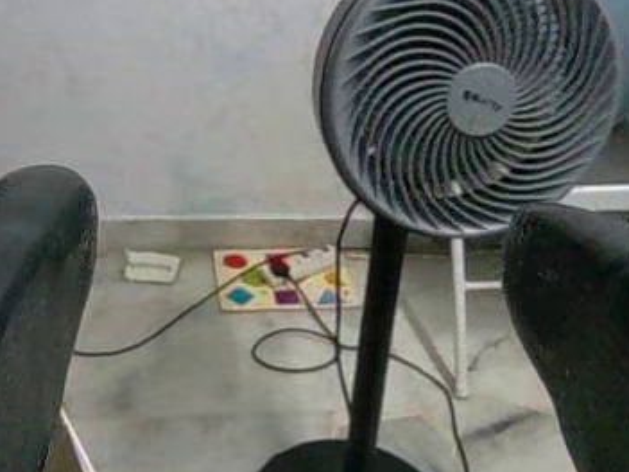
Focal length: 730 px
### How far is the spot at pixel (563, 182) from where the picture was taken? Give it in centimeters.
65.4 centimeters

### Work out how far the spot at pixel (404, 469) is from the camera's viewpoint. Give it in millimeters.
1074 millimeters

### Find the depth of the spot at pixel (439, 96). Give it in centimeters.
60.5 centimeters

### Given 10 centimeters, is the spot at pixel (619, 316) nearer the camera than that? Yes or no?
yes

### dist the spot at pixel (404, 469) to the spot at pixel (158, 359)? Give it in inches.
16.9 inches

